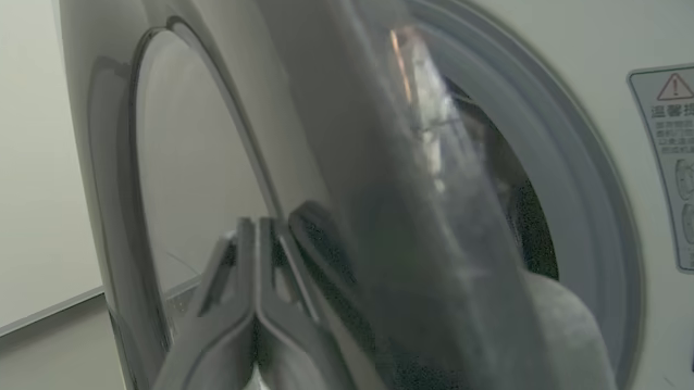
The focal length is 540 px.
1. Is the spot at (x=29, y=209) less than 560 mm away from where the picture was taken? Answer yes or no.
No.
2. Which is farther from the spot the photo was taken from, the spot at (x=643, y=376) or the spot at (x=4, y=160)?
spot at (x=4, y=160)
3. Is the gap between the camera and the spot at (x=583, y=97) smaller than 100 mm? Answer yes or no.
No.
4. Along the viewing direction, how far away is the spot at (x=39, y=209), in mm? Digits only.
994
